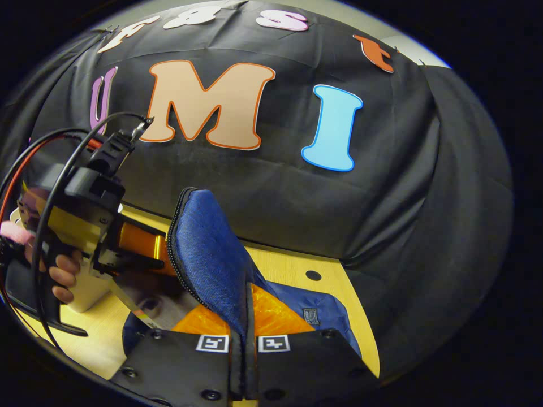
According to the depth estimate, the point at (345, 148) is 19.9 inches from the camera.
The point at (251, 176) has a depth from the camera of 21.0 inches.
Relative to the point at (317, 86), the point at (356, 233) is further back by 6.9 inches.
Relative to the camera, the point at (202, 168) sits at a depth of 20.3 inches.
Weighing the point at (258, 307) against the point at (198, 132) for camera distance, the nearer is the point at (258, 307).
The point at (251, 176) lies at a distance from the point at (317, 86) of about 15.4 inches.
